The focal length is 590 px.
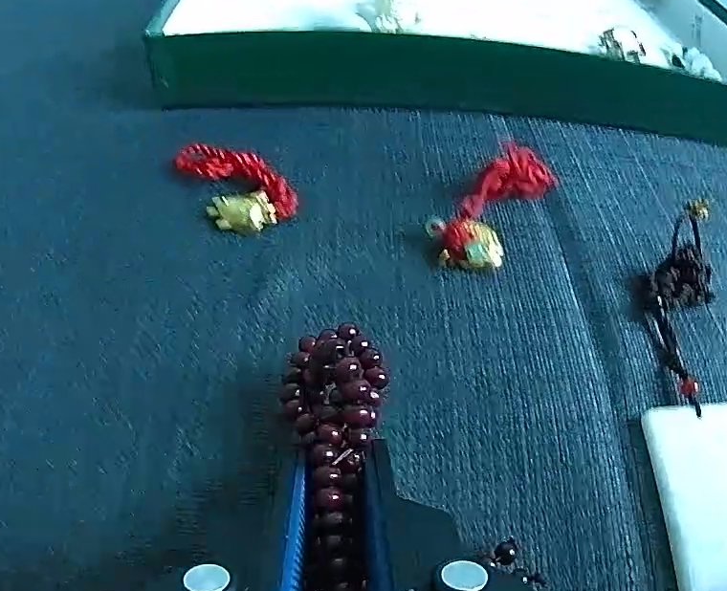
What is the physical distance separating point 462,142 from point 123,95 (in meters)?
0.153

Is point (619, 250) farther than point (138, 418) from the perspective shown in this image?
Yes

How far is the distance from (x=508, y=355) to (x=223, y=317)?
80 mm

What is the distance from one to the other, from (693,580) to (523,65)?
0.194 meters

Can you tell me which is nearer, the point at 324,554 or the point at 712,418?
the point at 324,554

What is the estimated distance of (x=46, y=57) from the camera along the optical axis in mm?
276

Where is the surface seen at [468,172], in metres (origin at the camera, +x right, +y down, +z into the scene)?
(0.039, -0.045, 0.210)

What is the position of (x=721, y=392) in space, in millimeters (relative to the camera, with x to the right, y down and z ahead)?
(109, 28, 152)

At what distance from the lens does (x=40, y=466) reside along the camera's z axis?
0.421ft

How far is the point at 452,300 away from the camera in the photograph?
0.558ft

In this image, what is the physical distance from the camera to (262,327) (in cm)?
16.1

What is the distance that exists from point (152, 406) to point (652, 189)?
0.653ft

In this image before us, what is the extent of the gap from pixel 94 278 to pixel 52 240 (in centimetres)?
2.9

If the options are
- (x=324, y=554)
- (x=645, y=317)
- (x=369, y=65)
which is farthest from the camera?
(x=369, y=65)

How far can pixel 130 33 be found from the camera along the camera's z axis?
0.290 meters

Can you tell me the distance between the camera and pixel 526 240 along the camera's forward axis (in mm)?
189

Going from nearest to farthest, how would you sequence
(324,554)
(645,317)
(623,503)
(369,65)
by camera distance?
(324,554)
(623,503)
(645,317)
(369,65)

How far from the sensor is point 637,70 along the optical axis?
0.711 ft

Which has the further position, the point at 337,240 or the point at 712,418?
the point at 337,240

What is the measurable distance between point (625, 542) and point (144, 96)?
251mm

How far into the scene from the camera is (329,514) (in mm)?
101

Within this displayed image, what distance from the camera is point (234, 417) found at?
0.465 feet

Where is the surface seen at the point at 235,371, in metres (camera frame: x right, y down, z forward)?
(-0.033, 0.020, 0.151)
